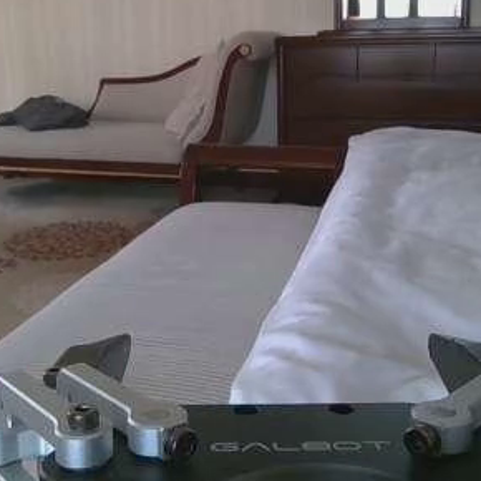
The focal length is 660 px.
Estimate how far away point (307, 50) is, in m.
3.041
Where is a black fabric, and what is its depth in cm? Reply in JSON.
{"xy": [45, 113], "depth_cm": 345.1}
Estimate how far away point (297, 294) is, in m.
0.725
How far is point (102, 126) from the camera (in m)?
3.483
